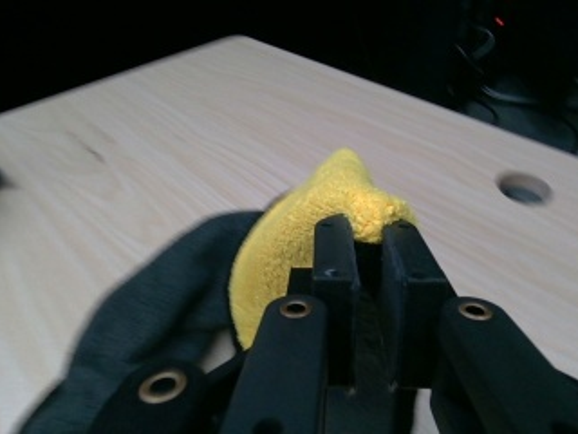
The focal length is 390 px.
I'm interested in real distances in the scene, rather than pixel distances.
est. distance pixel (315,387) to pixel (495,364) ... 2.7 cm
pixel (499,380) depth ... 5.2 cm
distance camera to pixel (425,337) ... 7.5 cm
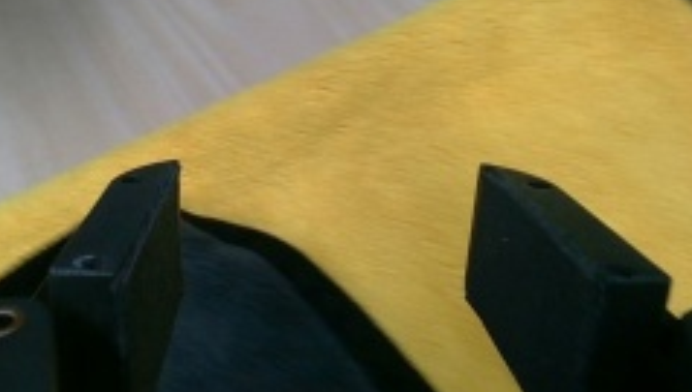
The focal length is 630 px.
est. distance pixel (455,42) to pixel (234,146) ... 7.5 cm
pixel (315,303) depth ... 15.4 cm
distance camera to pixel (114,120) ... 19.6 cm
